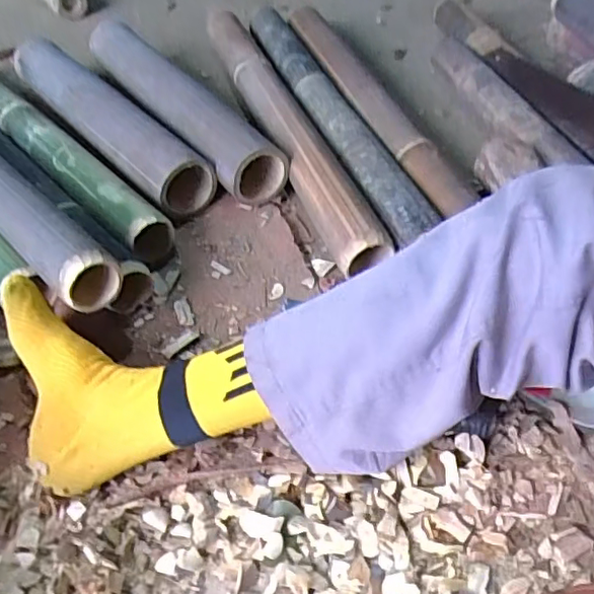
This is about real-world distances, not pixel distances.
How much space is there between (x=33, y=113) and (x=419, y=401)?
671 millimetres

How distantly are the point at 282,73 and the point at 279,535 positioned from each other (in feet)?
2.184

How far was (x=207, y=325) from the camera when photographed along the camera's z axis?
2.049 ft

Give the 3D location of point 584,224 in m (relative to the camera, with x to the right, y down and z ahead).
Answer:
(0.174, -0.044, 0.372)

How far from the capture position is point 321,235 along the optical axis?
694mm

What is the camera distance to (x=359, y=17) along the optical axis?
1141 millimetres

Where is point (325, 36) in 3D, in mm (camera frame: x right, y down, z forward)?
(46, -415, 982)

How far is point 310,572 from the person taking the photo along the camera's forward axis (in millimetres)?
463

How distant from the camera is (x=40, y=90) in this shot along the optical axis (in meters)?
0.923

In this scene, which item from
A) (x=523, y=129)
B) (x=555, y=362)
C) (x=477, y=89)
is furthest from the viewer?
(x=477, y=89)

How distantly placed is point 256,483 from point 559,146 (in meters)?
0.510

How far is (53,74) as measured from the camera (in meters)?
0.891

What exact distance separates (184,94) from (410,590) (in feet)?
2.115

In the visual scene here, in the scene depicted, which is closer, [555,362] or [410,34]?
[555,362]

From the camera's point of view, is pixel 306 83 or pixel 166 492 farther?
pixel 306 83

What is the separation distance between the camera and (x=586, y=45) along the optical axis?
83.9 cm

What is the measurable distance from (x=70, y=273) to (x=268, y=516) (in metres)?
0.266

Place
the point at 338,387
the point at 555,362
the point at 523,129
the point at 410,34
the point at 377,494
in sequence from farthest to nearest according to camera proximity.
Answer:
1. the point at 410,34
2. the point at 523,129
3. the point at 377,494
4. the point at 338,387
5. the point at 555,362

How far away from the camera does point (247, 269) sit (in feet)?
2.230

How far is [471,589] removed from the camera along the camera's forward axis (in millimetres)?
450

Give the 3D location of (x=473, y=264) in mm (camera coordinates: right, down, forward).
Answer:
(118, -22, 409)

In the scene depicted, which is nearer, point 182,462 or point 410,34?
point 182,462

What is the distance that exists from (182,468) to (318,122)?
18.97 inches
